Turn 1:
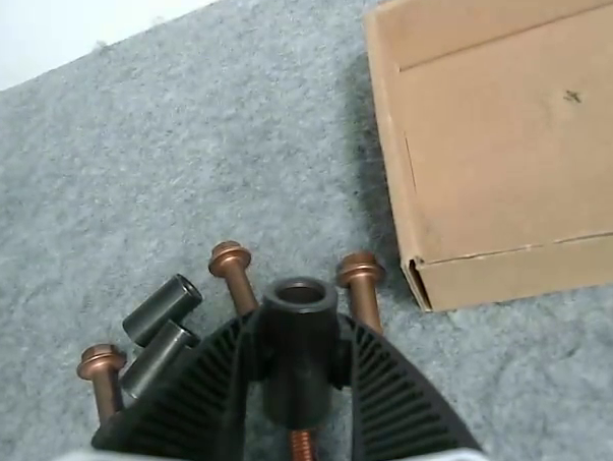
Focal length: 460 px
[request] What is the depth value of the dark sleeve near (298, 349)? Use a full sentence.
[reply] The camera's distance to the dark sleeve near (298, 349) comes out to 11.5 centimetres.
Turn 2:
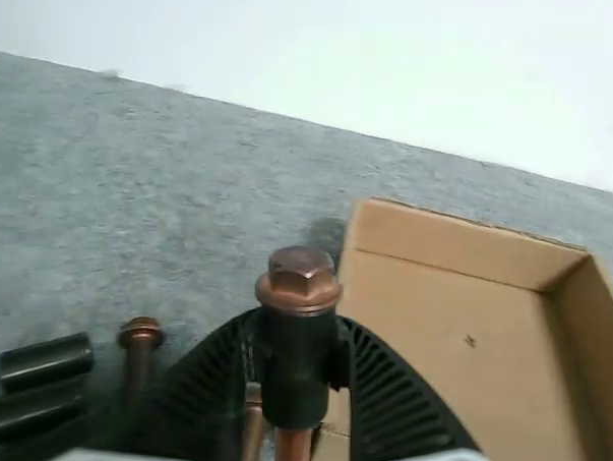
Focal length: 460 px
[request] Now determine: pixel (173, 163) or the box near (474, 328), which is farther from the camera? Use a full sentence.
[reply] Between pixel (173, 163) and the box near (474, 328), the one lying at greater depth is pixel (173, 163).
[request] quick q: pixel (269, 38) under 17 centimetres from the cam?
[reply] No
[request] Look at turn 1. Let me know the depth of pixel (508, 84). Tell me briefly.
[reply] The camera sees pixel (508, 84) at a depth of 22.5 centimetres.
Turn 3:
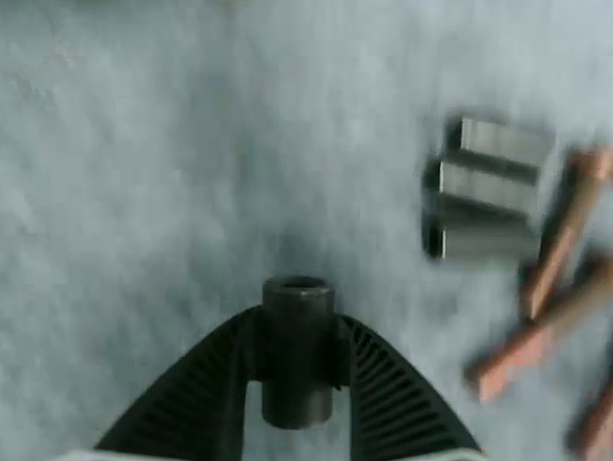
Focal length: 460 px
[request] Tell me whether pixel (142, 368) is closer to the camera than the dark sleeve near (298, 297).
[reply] No
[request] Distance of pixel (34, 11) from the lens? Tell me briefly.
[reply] Looking through the camera, pixel (34, 11) is about 17.7 centimetres away.
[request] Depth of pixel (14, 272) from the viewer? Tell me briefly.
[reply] The camera sees pixel (14, 272) at a depth of 13.9 centimetres.
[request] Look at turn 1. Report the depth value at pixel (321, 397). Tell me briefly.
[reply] Pixel (321, 397) lies at roughly 12.3 centimetres from the camera.
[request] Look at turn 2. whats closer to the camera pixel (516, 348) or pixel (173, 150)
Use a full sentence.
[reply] Of pixel (516, 348) and pixel (173, 150), the one in front from the camera's view is pixel (516, 348).
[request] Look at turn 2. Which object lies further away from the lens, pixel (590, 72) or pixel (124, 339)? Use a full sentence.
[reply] Of pixel (590, 72) and pixel (124, 339), the one sitting further away is pixel (590, 72).
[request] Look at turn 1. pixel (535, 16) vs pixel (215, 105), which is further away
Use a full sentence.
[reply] Depth comparison of pixel (535, 16) and pixel (215, 105): the farther is pixel (215, 105).
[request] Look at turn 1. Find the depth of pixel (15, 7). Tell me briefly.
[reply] The z-distance from the camera to pixel (15, 7) is 40.5 centimetres.
